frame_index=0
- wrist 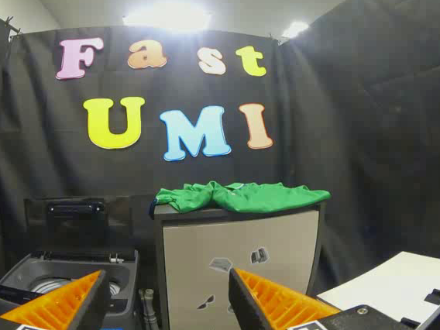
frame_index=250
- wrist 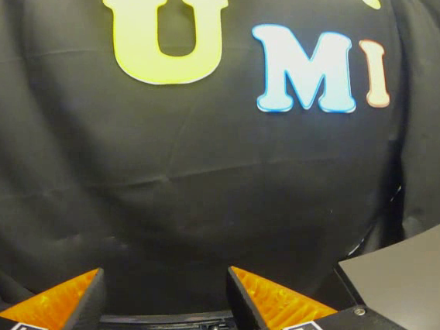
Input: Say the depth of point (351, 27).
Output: Roughly 27.4 inches.
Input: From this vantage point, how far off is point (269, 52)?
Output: The depth is 26.2 inches.
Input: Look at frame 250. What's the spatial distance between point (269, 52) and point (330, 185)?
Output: approx 21.5 inches
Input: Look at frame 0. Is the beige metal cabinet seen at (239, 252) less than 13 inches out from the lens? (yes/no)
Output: No
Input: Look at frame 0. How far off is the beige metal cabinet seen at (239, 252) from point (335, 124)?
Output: Around 39.6 inches, point to point.
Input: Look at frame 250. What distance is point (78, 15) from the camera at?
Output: I'd estimate 17.2 inches.
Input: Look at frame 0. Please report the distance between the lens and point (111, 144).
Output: About 46.3 inches from the camera.
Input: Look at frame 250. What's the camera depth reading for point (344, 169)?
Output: Its depth is about 33.5 inches.
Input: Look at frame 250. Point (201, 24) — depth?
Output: It's roughly 22.8 inches from the lens.
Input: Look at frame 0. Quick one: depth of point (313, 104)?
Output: 52.9 inches.
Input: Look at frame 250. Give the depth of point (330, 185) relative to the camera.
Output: About 33.6 inches.
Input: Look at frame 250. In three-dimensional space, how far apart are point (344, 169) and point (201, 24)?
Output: 28.1 inches
